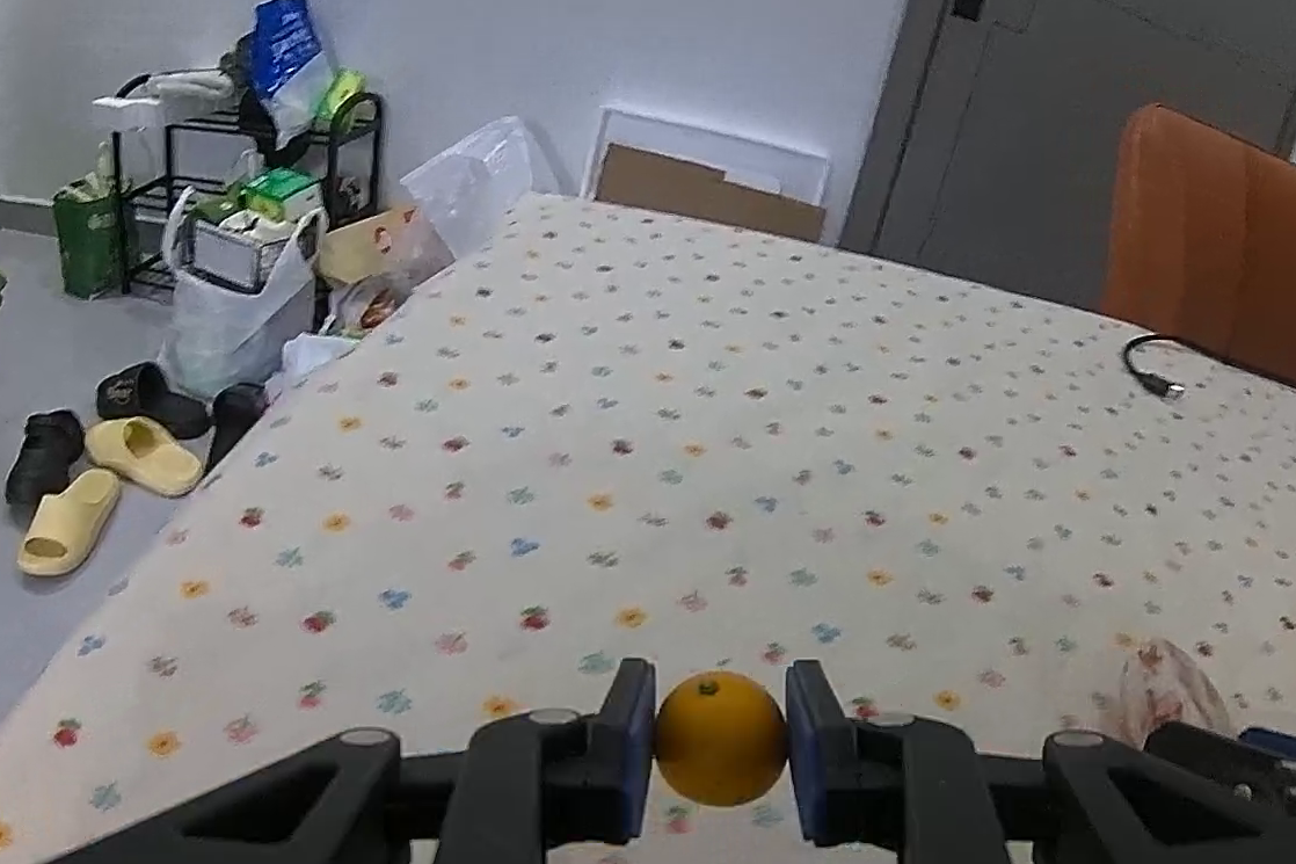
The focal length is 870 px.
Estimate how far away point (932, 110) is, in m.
1.52
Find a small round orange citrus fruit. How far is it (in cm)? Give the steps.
Pixel: (718, 725)
Opposite edges: (720, 672), (720, 805)
Span in pixels = 805 - 672 = 133 px
Actual span ~ 2.1 cm
Depth = focal length * actual span / span in pixels = 870 * 2.1 / 133 = 13.7 cm
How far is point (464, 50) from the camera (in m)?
1.52
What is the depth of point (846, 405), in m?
0.35
